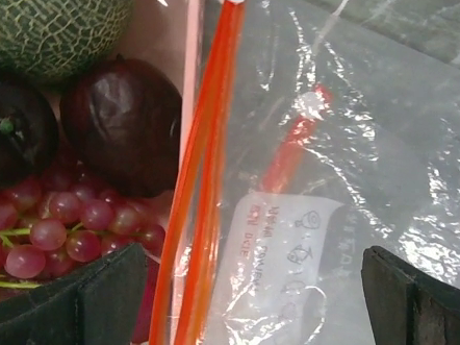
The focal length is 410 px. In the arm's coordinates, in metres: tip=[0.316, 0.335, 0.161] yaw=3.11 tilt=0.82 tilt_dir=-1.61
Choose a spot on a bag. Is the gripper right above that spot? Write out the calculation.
Bag: pixel (363, 143)
Where the gripper would land: (262, 225)
Gap right in the image ~ 0.072 m
Gap up in the image ~ 0.050 m
Image right, in the arm's axes = (cos(yaw), sin(yaw)) = (cos(3.11), sin(3.11)) = (-1.000, 0.032)
Image up, in the arm's axes = (-sin(yaw), cos(yaw)) = (-0.032, -1.000)
Move = gap right * image right + gap up * image up = 0.072 * (-1.000, 0.032) + 0.050 * (-0.032, -1.000) = (-0.074, -0.048) m
Target = tip + move = (0.316, 0.335) + (-0.074, -0.048) = (0.242, 0.287) m
Length of the move = sqrt((-0.074)**2 + (-0.048)**2) = 0.088 m
Lined up (within 0.02 m)? 0.088 >= 0.02, so no
